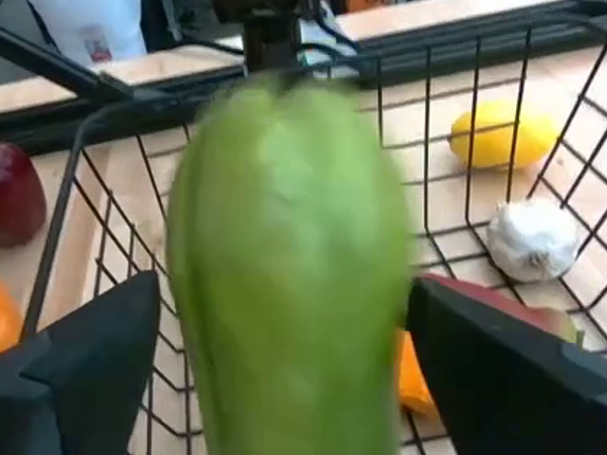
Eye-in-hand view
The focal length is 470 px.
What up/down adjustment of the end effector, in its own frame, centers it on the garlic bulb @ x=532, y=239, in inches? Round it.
Move the gripper 2 in down.
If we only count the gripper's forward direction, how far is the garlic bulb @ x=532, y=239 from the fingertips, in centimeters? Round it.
Around 14 cm to go.
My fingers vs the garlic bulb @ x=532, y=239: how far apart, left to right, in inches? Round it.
Roughly 6 in right.
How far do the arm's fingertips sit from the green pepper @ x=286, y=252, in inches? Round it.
It's 1 in.
